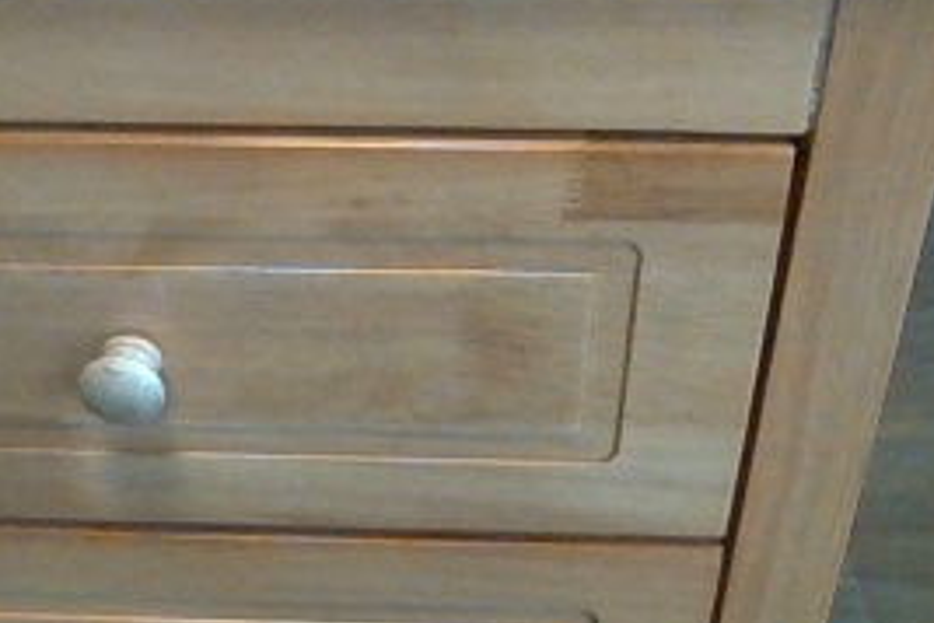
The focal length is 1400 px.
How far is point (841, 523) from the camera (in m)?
0.446
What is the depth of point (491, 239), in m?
0.392
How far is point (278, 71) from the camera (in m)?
0.368
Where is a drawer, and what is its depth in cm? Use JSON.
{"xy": [418, 337], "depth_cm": 41.0}
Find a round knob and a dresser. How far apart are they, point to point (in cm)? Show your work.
Round knob: at (124, 383), depth: about 40.1 cm
Dresser: at (316, 134), depth: about 38.1 cm
Offset across the image: about 9.0 cm
Depth offset = 40.1 - 38.1 = 2.0 cm
Distance = sqrt(offset across the image^2 + depth offset^2) = sqrt(9.0^2 + 2.0^2) = 9.2 cm
